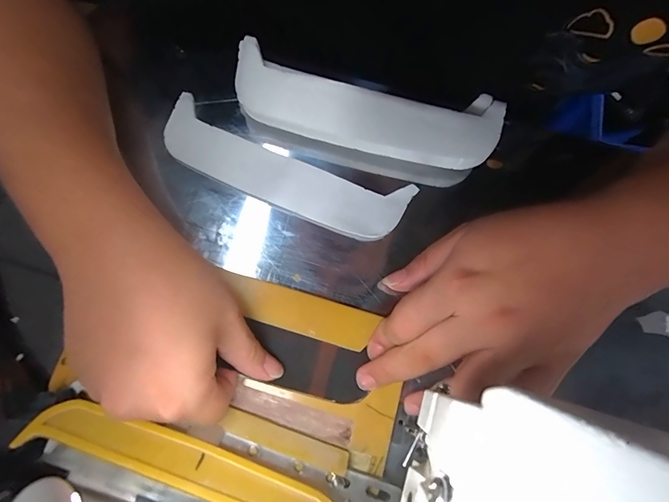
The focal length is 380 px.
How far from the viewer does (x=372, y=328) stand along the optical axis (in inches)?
10.36

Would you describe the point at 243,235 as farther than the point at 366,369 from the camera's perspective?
Yes

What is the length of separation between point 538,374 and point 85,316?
0.247m

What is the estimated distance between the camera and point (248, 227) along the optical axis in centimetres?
27.8

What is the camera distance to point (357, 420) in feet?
0.827

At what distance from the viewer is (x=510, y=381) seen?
0.221 metres

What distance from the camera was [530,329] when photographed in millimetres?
215

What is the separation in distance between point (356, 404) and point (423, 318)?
0.078 meters

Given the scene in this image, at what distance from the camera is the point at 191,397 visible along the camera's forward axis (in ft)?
0.582

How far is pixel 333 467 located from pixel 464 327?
116mm

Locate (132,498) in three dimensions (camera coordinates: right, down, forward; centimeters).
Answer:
(-12.3, 15.0, 21.7)

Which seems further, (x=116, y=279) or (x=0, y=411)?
(x=0, y=411)

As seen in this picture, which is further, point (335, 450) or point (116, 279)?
point (335, 450)

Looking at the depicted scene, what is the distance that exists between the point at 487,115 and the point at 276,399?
0.822ft

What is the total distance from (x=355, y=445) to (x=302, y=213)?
0.164 meters

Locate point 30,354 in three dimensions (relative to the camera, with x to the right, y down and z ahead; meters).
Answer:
(-0.216, 0.074, 0.247)

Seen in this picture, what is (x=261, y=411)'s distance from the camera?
246mm

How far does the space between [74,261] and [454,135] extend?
26.4cm

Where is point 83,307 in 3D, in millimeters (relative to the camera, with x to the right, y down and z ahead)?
(-134, 30, 187)

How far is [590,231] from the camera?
0.218 metres

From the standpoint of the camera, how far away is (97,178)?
0.226 metres
